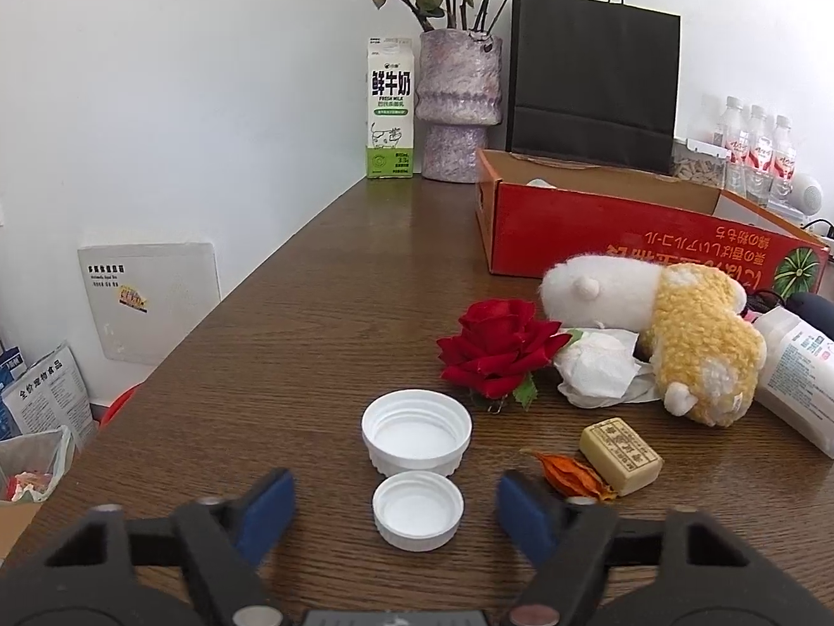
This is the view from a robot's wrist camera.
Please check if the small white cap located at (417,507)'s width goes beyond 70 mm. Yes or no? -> no
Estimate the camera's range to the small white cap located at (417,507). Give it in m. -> About 0.155 m.
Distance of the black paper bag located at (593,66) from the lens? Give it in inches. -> Roughly 22.3 in from the viewpoint.
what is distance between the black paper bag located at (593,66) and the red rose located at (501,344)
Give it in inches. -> About 24.4 in apart.
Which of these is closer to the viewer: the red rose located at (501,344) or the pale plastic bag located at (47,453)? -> It's the red rose.
